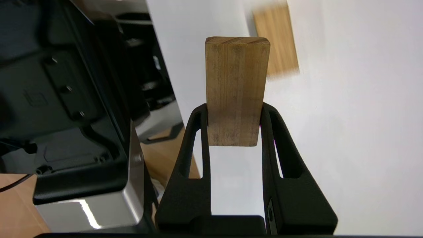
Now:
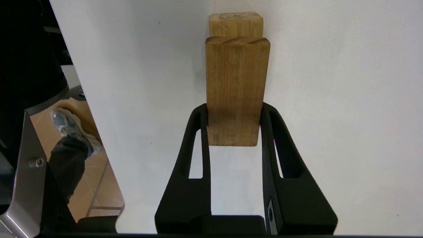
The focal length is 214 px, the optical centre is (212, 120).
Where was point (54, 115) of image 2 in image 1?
hidden
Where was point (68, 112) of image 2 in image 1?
hidden
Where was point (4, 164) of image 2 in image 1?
[122, 153]
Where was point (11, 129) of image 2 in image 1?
[124, 129]
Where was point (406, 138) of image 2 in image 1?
out of view
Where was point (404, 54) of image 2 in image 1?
out of view
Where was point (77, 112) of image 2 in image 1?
hidden
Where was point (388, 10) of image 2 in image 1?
out of view
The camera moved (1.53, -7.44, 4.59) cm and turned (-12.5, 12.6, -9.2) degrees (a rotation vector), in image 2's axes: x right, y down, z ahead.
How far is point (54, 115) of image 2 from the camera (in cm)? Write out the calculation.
In image 1: hidden, so can't triangulate
Estimated depth ≈ 102.4 cm
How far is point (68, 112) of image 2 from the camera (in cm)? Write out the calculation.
In image 1: hidden, so can't triangulate
Estimated depth ≈ 104.7 cm
